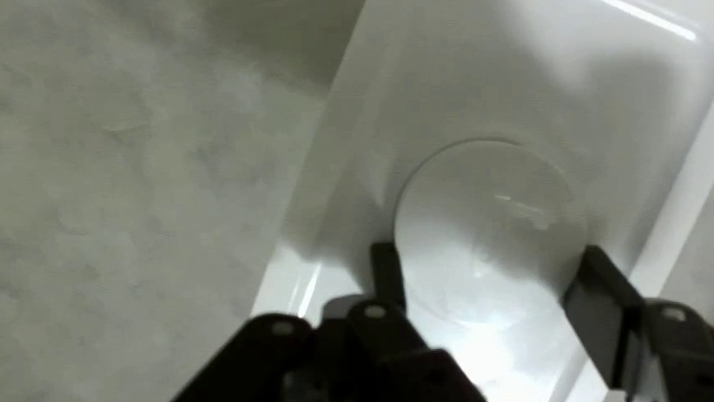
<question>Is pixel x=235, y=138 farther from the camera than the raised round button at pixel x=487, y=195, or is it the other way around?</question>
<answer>pixel x=235, y=138</answer>
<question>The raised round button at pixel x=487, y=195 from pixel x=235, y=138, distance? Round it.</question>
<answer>about 29 centimeters</answer>
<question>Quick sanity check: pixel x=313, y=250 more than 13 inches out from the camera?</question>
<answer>no</answer>
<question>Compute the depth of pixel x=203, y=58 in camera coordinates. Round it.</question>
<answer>about 41 centimeters</answer>
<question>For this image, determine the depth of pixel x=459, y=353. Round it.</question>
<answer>about 18 centimeters</answer>
